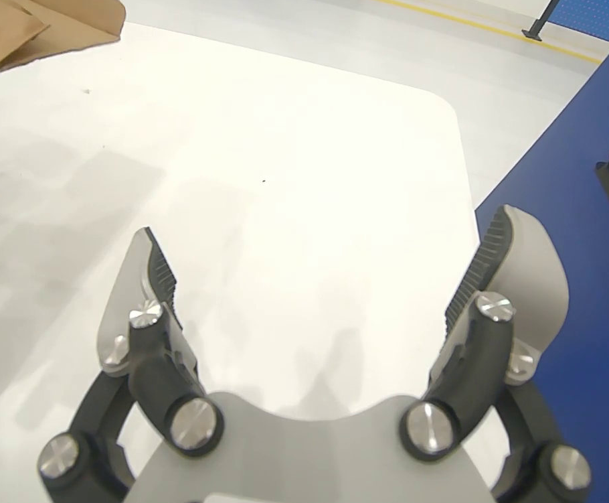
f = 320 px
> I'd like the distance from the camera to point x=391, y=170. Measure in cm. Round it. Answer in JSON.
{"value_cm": 37}
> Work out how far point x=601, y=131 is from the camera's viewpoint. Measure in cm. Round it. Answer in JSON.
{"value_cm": 30}
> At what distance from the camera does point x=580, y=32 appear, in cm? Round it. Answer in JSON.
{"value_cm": 219}
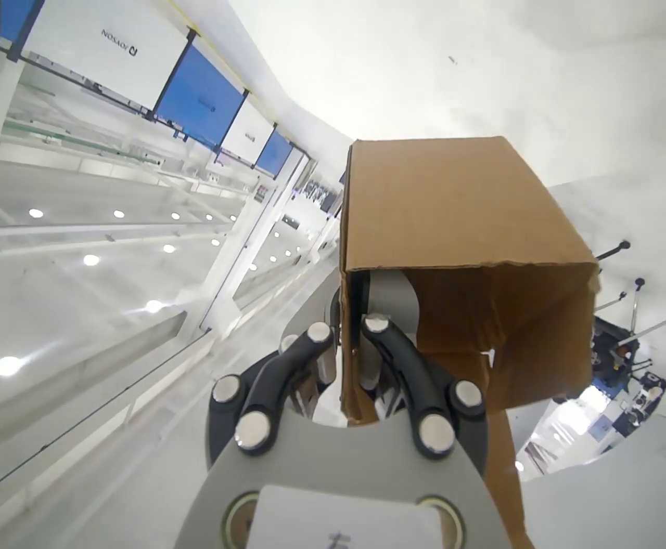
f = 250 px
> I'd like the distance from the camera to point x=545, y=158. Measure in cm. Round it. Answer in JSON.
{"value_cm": 31}
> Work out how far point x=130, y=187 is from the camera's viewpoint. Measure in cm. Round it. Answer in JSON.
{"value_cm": 493}
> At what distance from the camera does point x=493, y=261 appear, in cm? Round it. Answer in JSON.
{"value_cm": 8}
